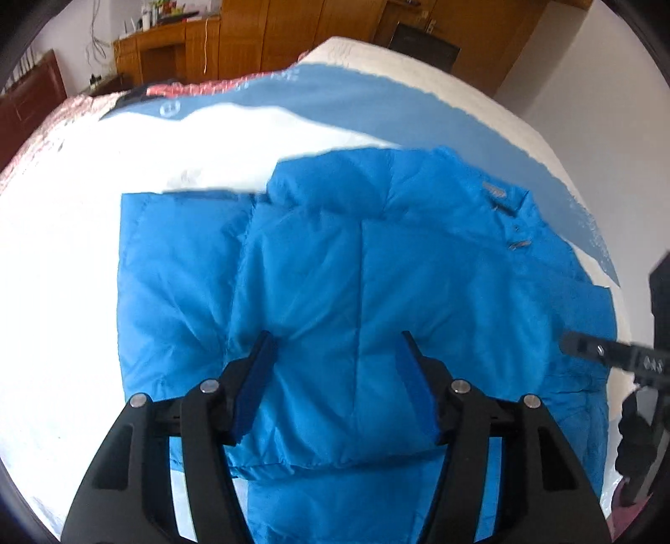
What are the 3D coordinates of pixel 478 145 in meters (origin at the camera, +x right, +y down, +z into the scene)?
(0.255, -0.236, 0.373)

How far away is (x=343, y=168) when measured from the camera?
20.1 centimetres

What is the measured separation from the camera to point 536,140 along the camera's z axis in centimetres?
64.0

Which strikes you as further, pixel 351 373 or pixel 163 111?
pixel 163 111

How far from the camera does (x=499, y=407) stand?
0.07 m

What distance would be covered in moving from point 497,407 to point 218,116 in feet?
1.15

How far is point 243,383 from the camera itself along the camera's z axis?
0.255 ft

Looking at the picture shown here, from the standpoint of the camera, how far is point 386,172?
21.8 centimetres

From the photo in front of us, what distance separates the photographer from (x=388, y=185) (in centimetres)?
21.2

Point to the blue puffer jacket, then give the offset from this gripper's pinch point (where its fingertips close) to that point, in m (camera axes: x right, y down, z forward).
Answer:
[376,272], offset (0.023, -0.037, 0.017)

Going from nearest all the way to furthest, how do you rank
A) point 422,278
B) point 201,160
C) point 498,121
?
1. point 422,278
2. point 201,160
3. point 498,121

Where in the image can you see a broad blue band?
(376, 104)

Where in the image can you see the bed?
(63, 259)

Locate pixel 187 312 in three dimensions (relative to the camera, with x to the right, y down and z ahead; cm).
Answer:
(-8.1, 2.0, 12.1)

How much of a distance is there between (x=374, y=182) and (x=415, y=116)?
9.94 inches

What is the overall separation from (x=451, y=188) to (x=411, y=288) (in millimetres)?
154

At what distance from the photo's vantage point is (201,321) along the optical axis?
0.397 feet

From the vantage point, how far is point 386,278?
147mm

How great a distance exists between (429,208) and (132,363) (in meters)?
0.26

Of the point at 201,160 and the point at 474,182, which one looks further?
the point at 474,182
